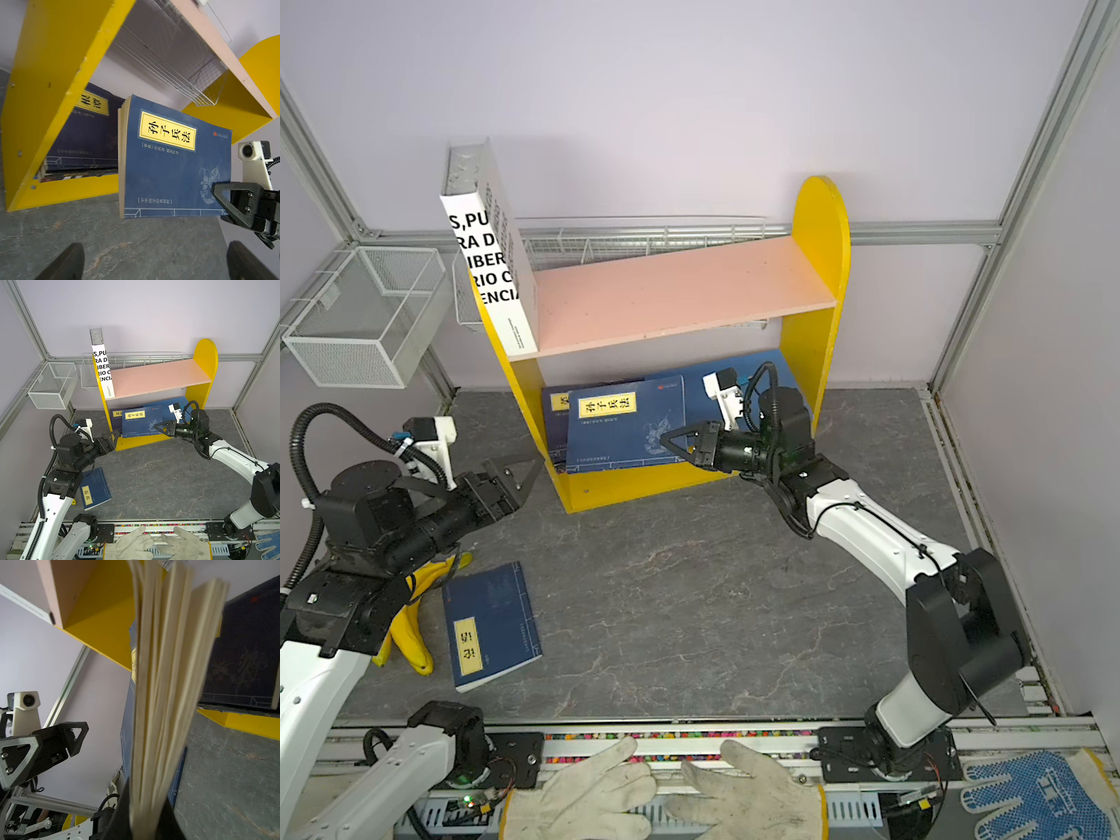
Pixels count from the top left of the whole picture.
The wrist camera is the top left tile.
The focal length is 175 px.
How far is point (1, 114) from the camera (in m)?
0.397
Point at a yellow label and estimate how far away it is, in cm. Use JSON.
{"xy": [168, 131], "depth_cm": 23.0}
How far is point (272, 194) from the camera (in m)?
0.271
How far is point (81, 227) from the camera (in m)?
0.395
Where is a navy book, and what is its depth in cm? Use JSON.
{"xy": [173, 175], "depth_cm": 22.8}
